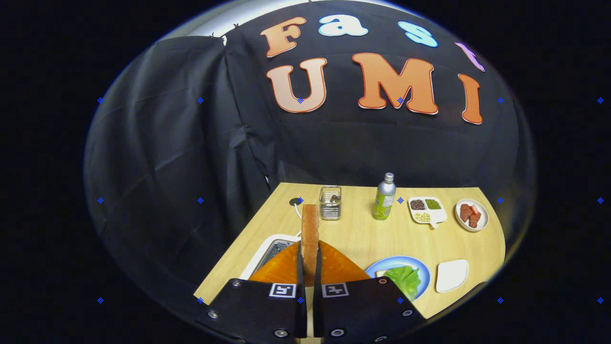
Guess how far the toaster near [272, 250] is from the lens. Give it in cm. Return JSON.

{"answer_cm": 28}

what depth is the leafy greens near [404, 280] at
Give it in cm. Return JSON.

{"answer_cm": 26}

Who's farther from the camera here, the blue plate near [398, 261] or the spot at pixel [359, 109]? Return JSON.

{"answer": "spot at pixel [359, 109]"}

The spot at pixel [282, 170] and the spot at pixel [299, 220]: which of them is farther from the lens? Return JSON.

{"answer": "spot at pixel [282, 170]"}

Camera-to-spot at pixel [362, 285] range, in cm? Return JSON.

{"answer_cm": 6}

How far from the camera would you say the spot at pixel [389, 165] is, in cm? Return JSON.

{"answer_cm": 68}

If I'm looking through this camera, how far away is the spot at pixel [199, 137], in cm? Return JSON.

{"answer_cm": 58}

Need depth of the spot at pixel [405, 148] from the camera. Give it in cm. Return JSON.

{"answer_cm": 61}

